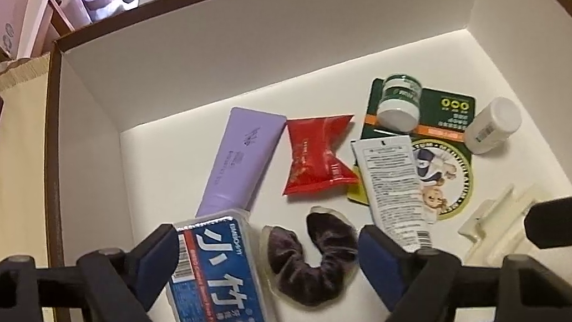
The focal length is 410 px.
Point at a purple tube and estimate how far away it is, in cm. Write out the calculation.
Location: (251, 135)
Edge pixels: (216, 158), (262, 173)
Size in pixels = √((262 - 216)² + (173 - 158)²) = 48 px
True size ≈ 3.5 cm
Distance from the camera = focal length · true size / size in pixels = 410 · 3.5 / 48 = 29.9 cm
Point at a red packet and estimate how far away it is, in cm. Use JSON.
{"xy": [316, 170], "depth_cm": 27.5}
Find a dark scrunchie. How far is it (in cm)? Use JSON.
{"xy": [307, 285], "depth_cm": 22.4}
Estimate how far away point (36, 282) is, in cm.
8.0
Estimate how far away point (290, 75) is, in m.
0.34
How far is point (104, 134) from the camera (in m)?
0.30
